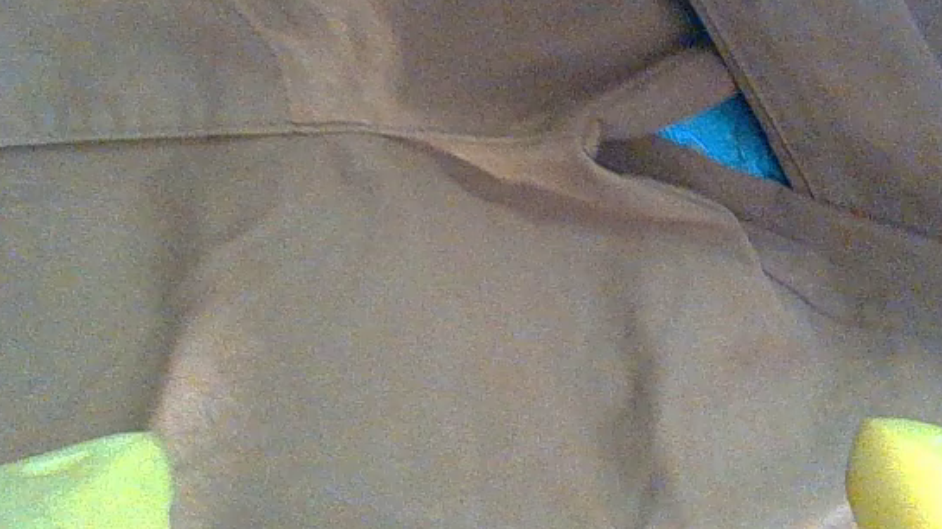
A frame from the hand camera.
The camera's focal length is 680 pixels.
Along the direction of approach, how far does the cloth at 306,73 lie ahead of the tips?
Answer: The cloth at 306,73 is 135 millimetres ahead.
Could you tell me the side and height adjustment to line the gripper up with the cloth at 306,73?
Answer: Jog 60 millimetres to the left and 20 millimetres up.
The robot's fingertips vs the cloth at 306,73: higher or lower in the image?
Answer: The robot's fingertips are lower in the image.
